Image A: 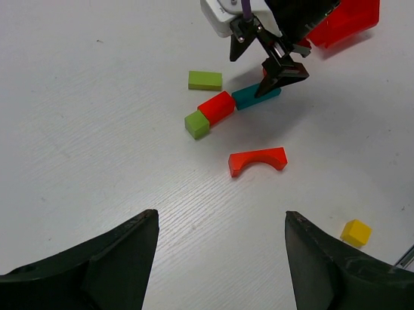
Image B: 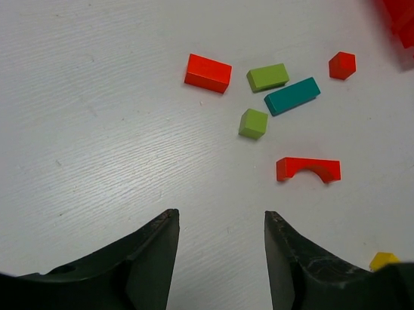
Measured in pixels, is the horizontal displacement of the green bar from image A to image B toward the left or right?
right
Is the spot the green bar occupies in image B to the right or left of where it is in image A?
right
